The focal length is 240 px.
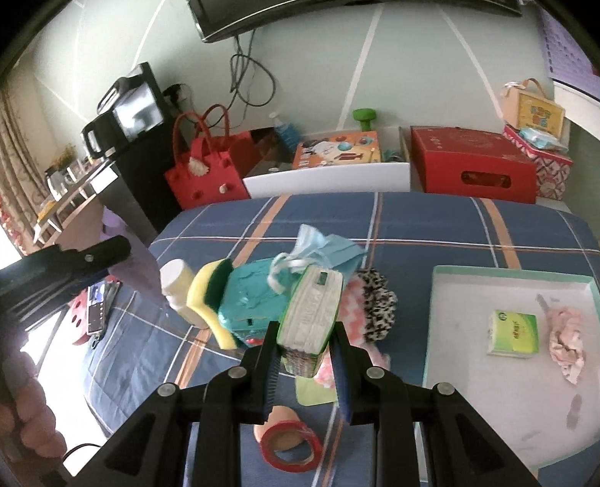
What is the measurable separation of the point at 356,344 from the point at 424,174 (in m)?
0.460

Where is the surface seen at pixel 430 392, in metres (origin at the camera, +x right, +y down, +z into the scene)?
(0.048, 0.053, 0.063)

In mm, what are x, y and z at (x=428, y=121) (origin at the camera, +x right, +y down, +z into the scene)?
(397, -397, 589)

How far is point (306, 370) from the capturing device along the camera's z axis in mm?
109

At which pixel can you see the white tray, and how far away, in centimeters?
[444,299], 23.4 centimeters

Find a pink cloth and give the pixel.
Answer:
(567, 337)

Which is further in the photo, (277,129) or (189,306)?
(277,129)

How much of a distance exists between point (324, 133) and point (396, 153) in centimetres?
26.2

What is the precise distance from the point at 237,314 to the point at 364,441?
0.172 meters

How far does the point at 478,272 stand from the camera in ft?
0.721

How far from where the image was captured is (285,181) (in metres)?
0.546

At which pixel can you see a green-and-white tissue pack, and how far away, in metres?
(312, 308), 0.102 metres

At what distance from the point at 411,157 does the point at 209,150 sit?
59.4cm

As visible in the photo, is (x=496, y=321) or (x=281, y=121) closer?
(x=496, y=321)

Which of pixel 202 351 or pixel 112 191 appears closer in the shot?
pixel 202 351

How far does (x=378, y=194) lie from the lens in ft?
1.422

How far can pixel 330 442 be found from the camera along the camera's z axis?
159 mm

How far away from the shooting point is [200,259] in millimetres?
422

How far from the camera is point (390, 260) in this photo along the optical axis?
1.000ft

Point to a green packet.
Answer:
(514,333)

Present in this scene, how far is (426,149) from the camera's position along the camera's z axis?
45.3 cm
